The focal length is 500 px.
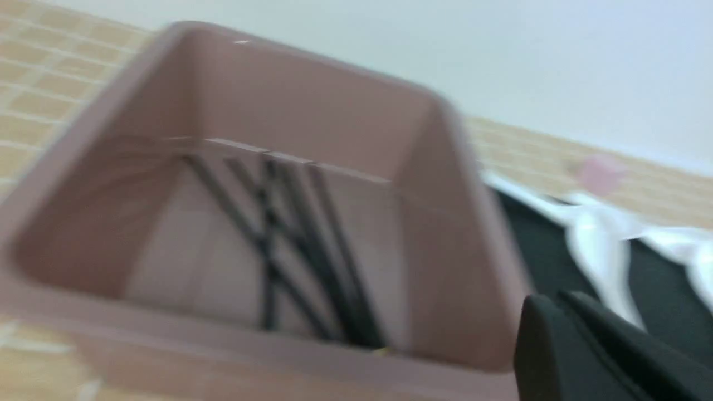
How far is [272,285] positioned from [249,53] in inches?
6.86

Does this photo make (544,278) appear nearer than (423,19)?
Yes

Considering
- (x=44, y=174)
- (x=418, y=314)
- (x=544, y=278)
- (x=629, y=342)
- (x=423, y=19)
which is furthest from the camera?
(x=423, y=19)

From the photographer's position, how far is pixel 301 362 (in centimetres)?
17.2

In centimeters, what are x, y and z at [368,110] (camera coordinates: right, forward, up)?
(0.8, 40.5, 7.8)

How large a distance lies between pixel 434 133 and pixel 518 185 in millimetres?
150

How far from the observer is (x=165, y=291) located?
0.289 m

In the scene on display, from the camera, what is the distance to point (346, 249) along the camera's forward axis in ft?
1.191

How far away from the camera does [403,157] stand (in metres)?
0.433

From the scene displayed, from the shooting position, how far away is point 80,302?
0.166 metres

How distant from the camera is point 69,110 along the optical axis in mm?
396

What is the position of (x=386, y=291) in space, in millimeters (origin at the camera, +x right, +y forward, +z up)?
(19, 342, -57)

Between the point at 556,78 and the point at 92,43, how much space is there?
20.12 inches

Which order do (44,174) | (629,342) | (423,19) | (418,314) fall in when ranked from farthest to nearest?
(423,19) → (418,314) → (44,174) → (629,342)

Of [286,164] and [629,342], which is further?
[286,164]

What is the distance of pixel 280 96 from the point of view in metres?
0.396

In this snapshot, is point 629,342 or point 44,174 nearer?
point 629,342

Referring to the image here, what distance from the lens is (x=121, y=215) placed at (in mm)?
276

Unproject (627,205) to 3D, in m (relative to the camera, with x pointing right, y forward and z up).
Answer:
(0.300, 0.565, 0.001)

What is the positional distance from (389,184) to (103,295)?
25.5 centimetres

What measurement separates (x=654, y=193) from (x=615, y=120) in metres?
0.105

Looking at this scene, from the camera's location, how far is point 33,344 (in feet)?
0.793

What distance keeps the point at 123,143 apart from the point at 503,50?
0.454 m
